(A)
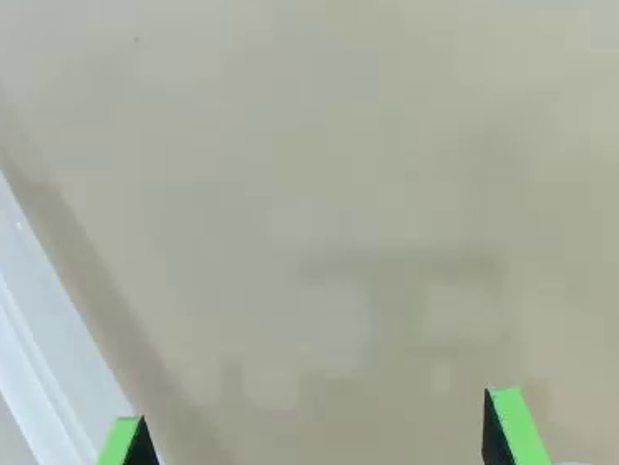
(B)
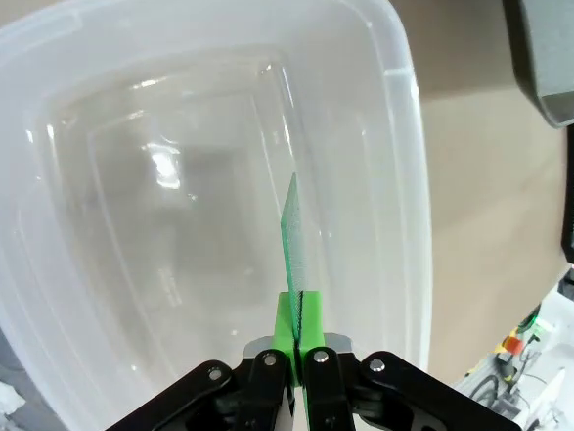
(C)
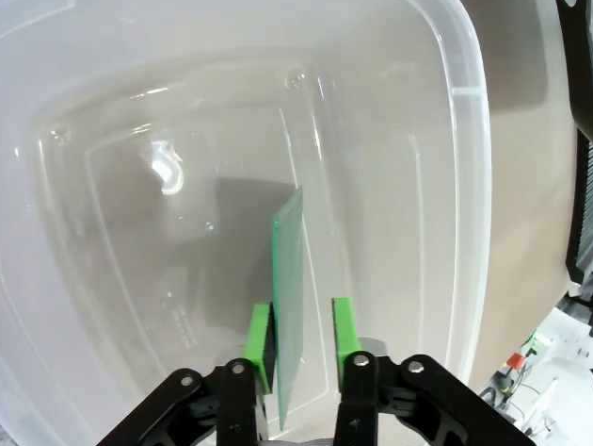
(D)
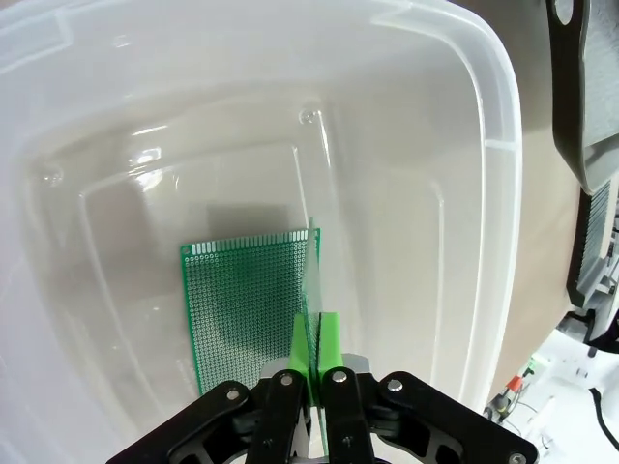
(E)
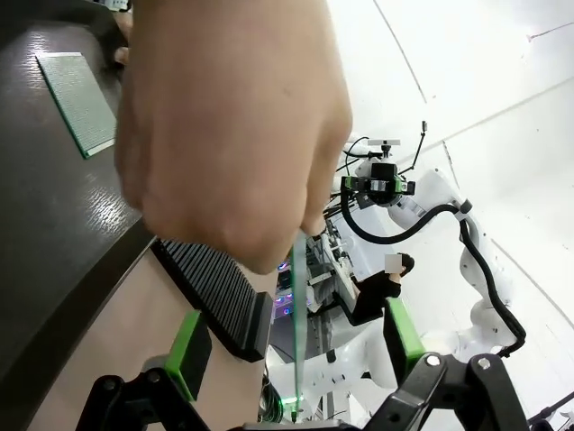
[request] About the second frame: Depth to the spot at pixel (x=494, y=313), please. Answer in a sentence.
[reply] That's 45.2 cm.
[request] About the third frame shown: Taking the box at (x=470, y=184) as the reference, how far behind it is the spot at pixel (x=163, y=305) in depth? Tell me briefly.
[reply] 4.6 cm.
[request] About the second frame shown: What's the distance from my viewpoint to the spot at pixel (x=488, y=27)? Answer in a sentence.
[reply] It's about 31.5 cm away.
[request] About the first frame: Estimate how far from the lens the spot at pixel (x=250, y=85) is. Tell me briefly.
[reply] 26.5 cm, roughly.
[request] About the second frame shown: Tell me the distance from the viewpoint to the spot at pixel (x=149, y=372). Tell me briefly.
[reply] 24.2 cm, roughly.
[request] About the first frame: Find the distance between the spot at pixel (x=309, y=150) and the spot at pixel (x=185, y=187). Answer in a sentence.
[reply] I get 5.8 cm.
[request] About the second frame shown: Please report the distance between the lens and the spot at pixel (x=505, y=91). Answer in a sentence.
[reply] I'd estimate 34.7 cm.
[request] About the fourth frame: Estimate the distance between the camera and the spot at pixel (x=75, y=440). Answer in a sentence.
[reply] Its depth is about 15.1 cm.
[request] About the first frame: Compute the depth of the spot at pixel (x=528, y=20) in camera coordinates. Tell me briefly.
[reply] Maybe 25.1 cm.
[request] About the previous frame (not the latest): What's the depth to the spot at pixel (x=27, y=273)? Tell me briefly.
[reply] Depth: 12.5 cm.
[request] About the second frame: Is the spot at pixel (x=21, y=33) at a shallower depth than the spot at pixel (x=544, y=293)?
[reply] yes
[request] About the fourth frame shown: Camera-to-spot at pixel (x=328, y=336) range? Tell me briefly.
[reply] Roughly 12.7 cm from the viewpoint.
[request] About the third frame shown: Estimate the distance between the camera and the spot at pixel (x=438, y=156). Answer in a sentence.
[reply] The spot at pixel (x=438, y=156) sits about 15.0 cm away.
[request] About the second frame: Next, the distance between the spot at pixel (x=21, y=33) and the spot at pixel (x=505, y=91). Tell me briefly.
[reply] Approximately 44.6 cm.
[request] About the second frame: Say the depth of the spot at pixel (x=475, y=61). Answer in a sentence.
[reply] It's 31.5 cm away.
